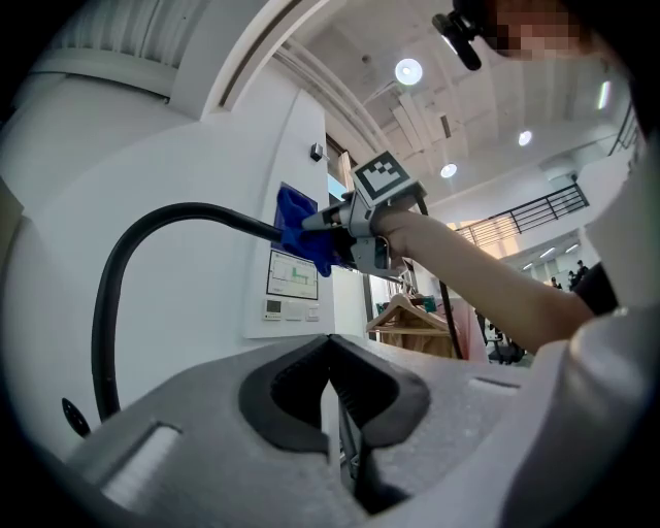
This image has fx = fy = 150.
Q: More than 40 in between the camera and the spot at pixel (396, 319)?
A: No.
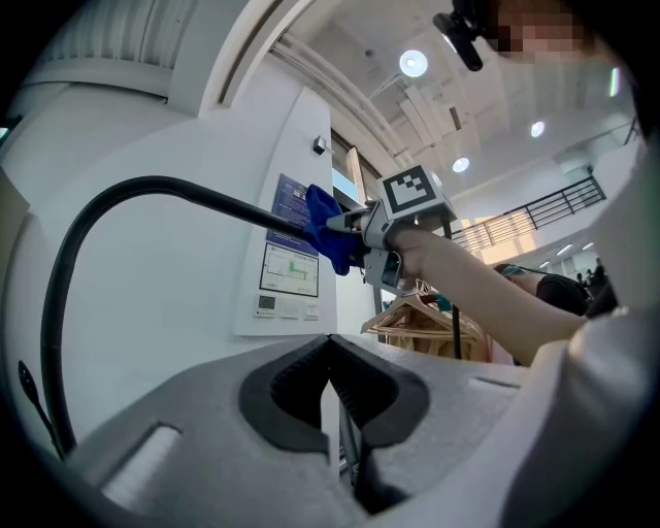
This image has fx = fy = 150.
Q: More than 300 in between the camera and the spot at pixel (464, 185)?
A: No.
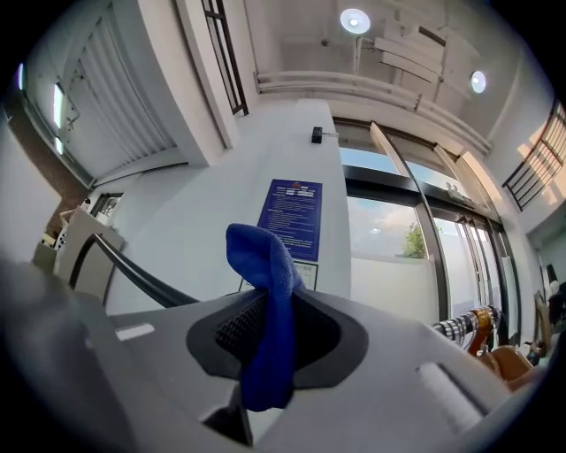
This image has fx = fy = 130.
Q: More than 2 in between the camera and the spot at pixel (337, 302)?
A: Yes.
